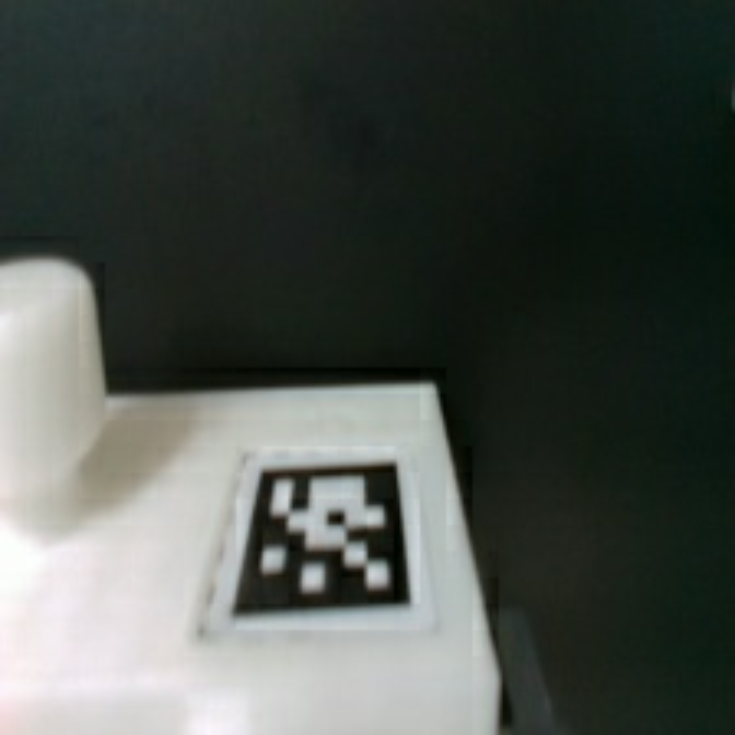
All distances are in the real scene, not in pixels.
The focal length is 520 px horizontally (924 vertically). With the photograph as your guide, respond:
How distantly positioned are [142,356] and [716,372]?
10.8 centimetres

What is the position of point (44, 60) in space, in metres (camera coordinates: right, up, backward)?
(-0.055, 0.029, -0.087)

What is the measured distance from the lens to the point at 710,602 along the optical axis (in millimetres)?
107

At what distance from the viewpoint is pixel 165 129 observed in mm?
89

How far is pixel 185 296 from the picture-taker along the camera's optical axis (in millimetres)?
94

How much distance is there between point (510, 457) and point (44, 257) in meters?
0.088

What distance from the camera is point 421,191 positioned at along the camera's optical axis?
92 mm

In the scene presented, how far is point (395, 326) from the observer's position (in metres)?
0.096

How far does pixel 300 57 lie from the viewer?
0.088 meters

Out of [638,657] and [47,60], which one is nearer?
[47,60]

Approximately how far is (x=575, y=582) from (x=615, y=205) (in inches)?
1.69

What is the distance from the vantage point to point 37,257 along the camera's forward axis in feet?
0.304

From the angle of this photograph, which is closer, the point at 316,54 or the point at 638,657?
the point at 316,54

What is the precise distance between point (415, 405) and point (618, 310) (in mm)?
40

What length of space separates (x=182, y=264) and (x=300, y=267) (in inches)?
0.83

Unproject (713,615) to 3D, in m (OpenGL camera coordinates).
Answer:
(0.071, -0.030, -0.108)

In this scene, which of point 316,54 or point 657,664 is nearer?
point 316,54

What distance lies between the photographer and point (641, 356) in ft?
0.322

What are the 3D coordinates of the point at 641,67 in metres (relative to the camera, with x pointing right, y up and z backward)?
(0.046, 0.028, -0.089)

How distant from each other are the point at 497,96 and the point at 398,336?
0.096ft

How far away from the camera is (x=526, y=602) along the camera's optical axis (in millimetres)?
106
